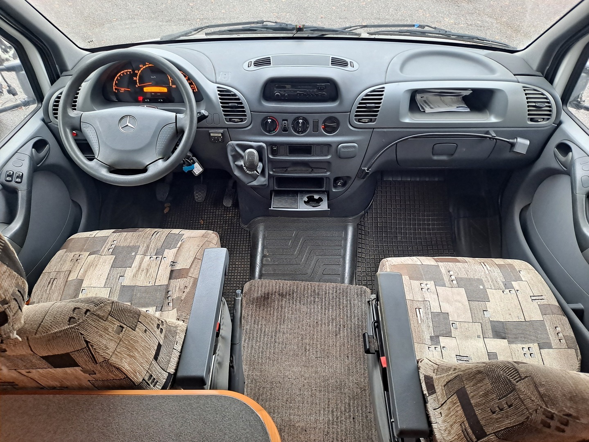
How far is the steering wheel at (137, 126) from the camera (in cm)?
122.2
